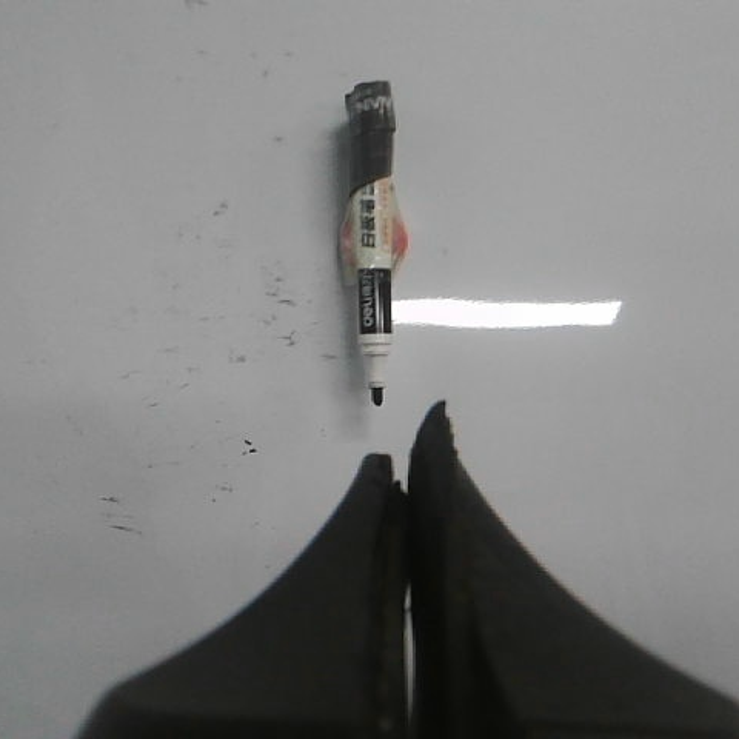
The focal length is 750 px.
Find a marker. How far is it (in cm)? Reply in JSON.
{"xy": [370, 231], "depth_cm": 31.5}
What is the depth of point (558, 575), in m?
0.342
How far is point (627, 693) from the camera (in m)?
0.060
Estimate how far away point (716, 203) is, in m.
0.357
